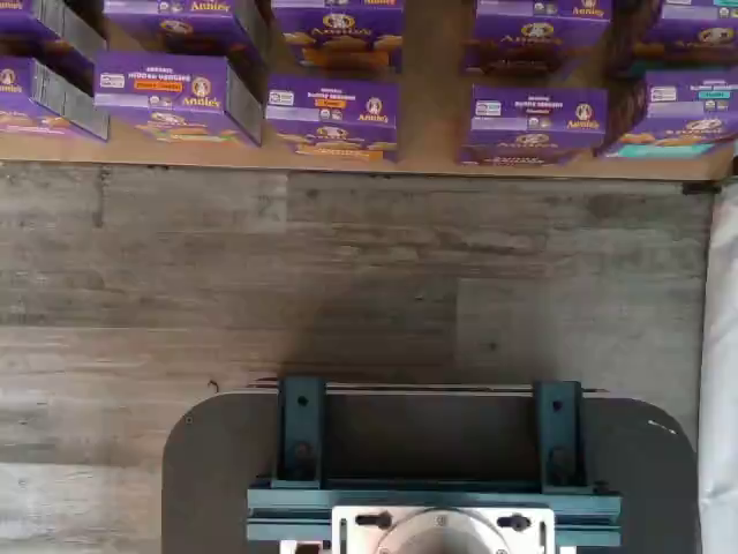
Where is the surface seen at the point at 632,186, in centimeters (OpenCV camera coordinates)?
(35.8, -14.5, 98.5)

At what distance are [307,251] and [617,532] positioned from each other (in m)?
0.569

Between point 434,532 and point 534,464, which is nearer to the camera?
point 434,532

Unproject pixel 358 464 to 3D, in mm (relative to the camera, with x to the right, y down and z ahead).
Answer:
(-20, 169, 672)

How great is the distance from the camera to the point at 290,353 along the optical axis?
1.003m

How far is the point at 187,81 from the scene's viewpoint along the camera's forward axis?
726mm

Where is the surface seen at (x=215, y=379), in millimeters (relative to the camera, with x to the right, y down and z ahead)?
(-237, 129, 1006)

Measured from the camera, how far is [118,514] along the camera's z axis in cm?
101.0

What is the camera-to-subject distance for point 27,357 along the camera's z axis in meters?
1.015

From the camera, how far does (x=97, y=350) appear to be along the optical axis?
1.012m

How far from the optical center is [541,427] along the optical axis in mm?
634

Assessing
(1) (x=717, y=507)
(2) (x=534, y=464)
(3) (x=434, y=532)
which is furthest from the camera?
(1) (x=717, y=507)

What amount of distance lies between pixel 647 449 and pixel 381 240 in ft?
1.559

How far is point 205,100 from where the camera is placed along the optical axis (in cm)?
72.6

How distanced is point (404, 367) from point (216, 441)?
0.378 meters

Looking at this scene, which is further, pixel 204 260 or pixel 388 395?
pixel 204 260

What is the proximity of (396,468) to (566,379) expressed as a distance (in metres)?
0.406

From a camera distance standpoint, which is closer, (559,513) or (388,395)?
(559,513)

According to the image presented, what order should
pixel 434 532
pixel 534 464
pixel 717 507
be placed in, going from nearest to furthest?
1. pixel 434 532
2. pixel 534 464
3. pixel 717 507

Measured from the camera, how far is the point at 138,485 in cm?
100.9

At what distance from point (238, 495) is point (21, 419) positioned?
513 mm

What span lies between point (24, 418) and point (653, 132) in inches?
36.40

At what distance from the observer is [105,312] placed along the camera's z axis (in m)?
1.011
